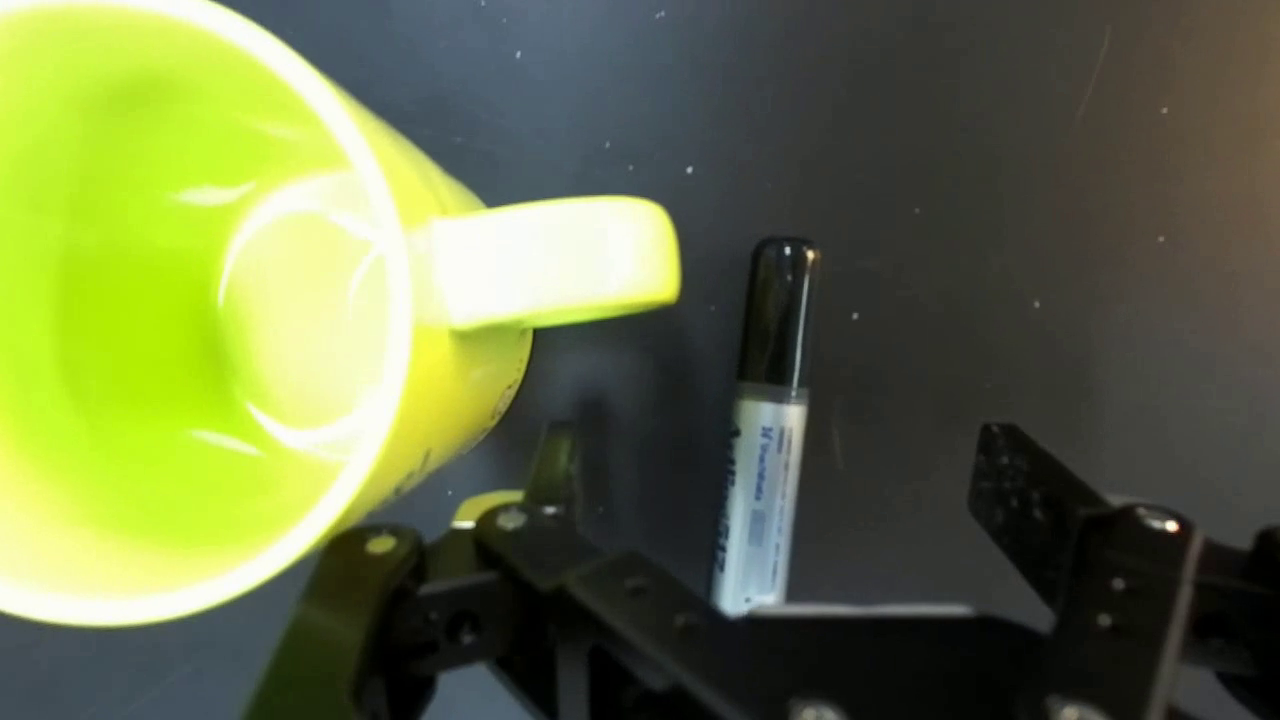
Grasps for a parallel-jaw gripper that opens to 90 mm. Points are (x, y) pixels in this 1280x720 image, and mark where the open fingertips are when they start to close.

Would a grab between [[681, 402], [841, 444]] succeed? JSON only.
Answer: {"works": true}

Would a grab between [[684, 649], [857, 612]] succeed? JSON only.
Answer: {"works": false, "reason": "misses"}

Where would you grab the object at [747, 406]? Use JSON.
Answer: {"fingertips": [[684, 405], [841, 423]]}

